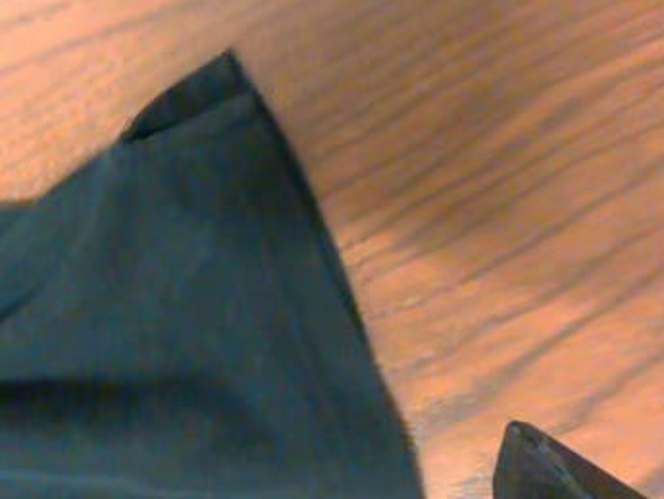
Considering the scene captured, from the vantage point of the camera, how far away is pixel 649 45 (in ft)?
0.617

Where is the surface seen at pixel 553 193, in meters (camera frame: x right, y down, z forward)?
(0.061, -0.016, 0.187)

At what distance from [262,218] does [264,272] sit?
0.055ft

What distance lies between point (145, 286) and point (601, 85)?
148mm

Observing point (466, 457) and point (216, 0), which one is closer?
point (466, 457)

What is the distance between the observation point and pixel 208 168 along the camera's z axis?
0.651 ft

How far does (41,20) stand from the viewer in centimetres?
21.0

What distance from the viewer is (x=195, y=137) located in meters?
0.200

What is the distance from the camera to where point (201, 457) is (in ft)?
0.622

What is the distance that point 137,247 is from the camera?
19.8 cm

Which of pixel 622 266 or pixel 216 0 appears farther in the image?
pixel 216 0

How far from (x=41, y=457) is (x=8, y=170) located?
0.099 meters

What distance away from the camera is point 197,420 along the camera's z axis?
19.1 cm

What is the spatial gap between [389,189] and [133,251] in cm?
8.4

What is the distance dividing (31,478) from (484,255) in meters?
0.160

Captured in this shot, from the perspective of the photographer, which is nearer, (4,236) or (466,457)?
(466,457)

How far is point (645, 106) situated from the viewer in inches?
7.35

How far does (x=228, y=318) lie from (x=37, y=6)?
13.3cm

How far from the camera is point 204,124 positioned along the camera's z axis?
0.655 ft

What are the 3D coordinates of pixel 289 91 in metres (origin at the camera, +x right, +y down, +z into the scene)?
(-0.014, -0.050, 0.198)

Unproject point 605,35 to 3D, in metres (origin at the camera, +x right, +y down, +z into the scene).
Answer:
(0.077, -0.061, 0.190)
